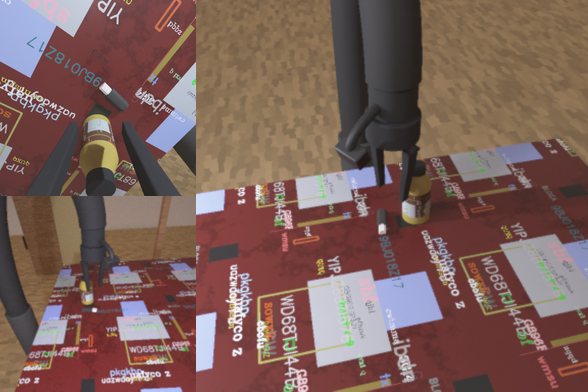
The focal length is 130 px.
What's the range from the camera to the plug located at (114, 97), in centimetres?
The depth is 19.6 cm.
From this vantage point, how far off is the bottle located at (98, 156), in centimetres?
It's roughly 14.3 cm from the lens.
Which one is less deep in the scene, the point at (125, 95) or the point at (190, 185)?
The point at (125, 95) is in front.
